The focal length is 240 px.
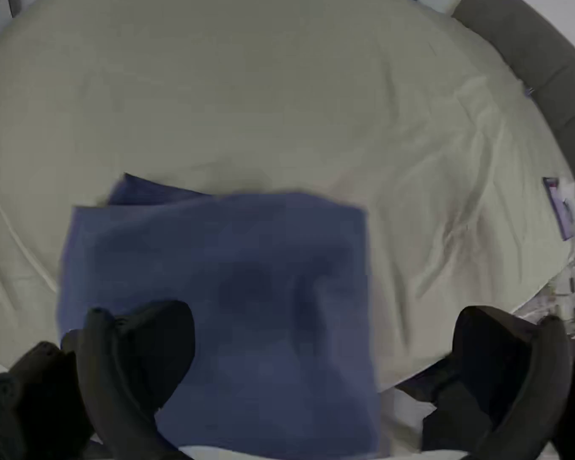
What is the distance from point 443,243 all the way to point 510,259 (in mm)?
150

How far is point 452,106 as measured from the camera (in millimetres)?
300

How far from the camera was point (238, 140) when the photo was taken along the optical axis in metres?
0.205

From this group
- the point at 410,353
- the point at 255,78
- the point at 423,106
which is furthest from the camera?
the point at 423,106

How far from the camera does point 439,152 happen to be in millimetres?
261

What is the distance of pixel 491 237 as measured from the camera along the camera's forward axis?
24.2 cm

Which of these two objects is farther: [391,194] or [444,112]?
[444,112]

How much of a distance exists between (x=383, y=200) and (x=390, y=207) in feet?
0.035

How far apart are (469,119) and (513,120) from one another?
8.76 inches

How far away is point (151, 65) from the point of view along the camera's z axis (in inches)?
8.30

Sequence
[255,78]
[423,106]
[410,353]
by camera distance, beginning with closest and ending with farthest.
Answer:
[410,353]
[255,78]
[423,106]

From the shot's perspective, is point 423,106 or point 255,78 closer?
point 255,78

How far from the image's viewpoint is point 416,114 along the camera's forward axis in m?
0.272

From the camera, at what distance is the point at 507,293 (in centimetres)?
23.0

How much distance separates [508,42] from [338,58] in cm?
84.5

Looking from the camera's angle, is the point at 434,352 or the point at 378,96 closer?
the point at 434,352

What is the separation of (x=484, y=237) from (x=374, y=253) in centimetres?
17.7

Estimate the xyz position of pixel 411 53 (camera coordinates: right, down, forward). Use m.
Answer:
(0.228, -0.334, 0.329)

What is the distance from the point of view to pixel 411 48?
1.112 ft

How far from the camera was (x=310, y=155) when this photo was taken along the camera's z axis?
0.718 ft

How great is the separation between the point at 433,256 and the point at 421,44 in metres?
0.482

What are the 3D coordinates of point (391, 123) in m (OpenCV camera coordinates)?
(0.126, -0.130, 0.255)

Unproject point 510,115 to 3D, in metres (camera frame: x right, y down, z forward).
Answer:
(0.514, -0.252, 0.344)
